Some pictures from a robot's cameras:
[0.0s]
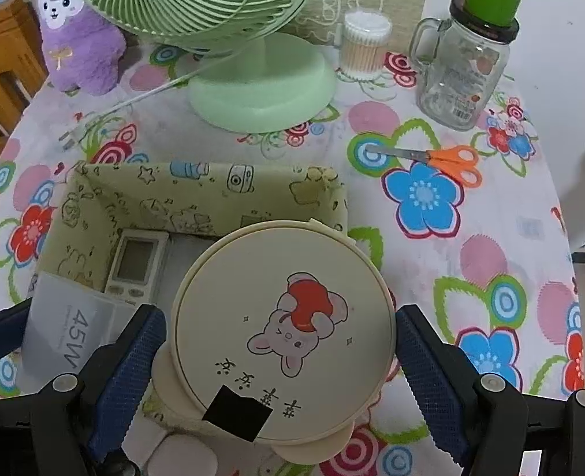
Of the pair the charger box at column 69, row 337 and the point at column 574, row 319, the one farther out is the point at column 574, row 319.
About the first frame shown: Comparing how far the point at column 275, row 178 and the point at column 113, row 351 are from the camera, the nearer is the point at column 113, row 351.
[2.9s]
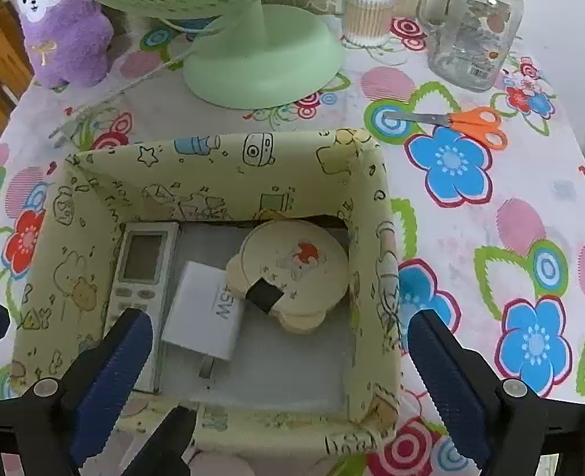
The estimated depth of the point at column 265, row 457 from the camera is eight inches.
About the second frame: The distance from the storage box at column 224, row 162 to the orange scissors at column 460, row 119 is ten inches.
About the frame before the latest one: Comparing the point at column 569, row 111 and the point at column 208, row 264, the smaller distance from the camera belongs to the point at column 208, row 264.
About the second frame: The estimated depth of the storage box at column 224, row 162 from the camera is eight inches.
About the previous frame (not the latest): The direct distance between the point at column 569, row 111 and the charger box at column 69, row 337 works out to twenty-nine inches.
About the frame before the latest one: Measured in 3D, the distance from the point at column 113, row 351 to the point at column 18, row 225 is fourteen inches.
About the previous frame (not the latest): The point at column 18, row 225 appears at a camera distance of twelve inches.
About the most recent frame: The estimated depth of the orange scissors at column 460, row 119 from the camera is twelve inches.
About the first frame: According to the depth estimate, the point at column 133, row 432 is nine inches from the camera.
